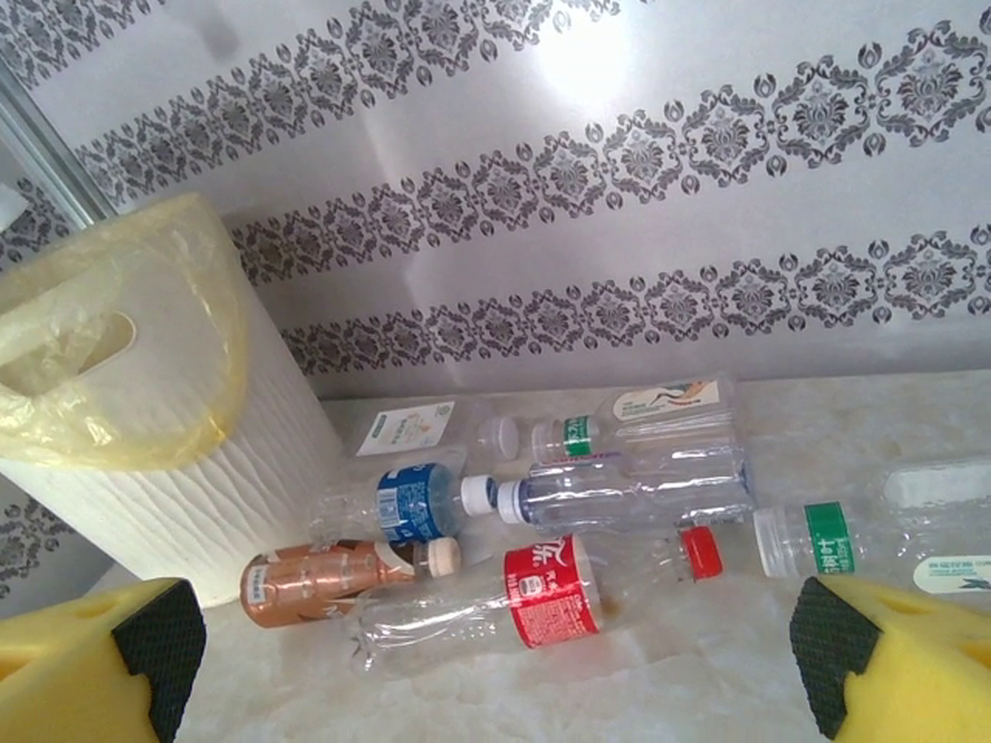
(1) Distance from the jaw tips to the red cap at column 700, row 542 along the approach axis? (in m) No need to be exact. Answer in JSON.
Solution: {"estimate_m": 0.22}
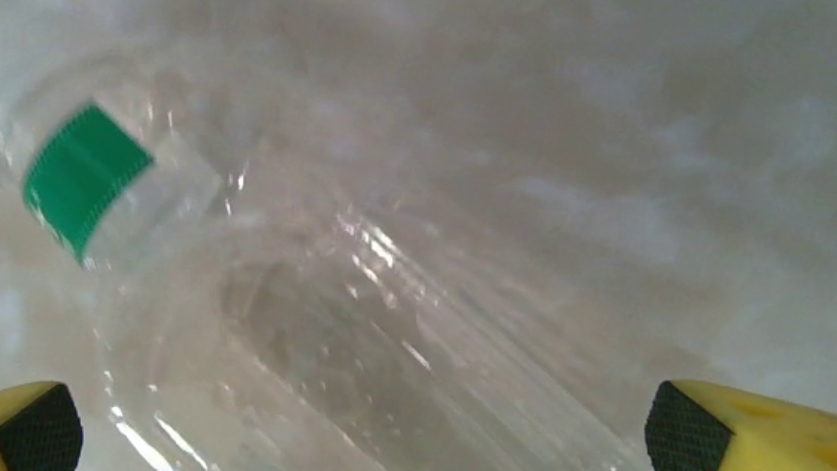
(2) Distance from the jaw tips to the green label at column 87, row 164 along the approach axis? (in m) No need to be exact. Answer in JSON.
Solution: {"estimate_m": 0.03}
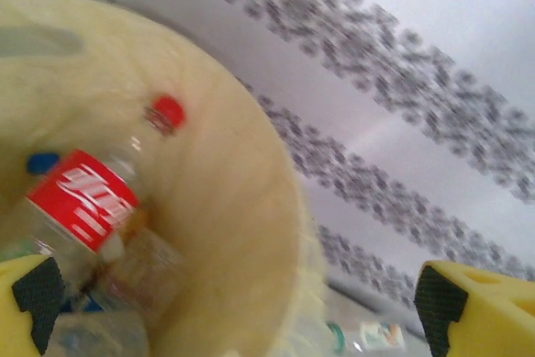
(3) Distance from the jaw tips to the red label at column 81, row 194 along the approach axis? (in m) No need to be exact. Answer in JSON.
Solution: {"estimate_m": 0.13}
